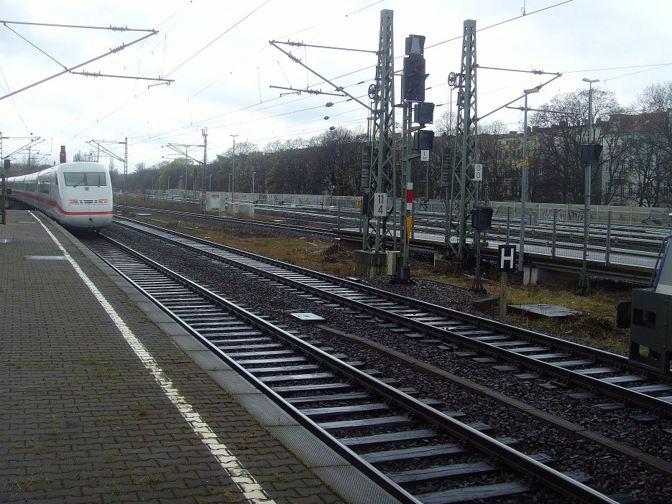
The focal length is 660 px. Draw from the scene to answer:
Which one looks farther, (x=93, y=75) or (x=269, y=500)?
(x=93, y=75)

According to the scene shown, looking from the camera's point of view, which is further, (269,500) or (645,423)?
(645,423)

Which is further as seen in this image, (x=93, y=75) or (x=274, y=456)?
(x=93, y=75)

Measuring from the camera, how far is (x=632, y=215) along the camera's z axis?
102ft

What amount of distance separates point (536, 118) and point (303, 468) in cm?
5372

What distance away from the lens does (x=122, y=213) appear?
55.9m

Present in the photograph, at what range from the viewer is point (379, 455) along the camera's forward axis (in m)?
5.37

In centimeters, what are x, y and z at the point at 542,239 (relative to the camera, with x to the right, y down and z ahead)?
(783, -48, 2506)

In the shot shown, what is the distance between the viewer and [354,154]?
3112 inches

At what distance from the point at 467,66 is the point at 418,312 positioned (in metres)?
9.84

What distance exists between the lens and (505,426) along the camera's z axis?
6.15 metres

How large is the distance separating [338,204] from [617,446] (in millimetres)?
26076

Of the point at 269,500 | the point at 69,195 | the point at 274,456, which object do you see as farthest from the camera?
the point at 69,195

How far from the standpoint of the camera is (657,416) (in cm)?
654

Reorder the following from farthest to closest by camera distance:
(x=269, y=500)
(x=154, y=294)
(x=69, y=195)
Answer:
(x=69, y=195) → (x=154, y=294) → (x=269, y=500)

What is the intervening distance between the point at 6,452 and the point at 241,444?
64.9 inches

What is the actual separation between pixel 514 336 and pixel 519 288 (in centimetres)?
815

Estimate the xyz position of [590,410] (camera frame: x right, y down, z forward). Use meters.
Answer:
(2.57, 1.60, 6.68)

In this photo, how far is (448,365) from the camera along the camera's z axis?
27.7 feet

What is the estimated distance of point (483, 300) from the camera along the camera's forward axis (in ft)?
43.6

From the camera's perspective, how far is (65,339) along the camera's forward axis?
8650 millimetres

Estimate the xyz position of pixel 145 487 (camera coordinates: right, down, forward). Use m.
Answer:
(-1.21, 1.50, 4.24)

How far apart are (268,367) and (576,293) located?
11.3m
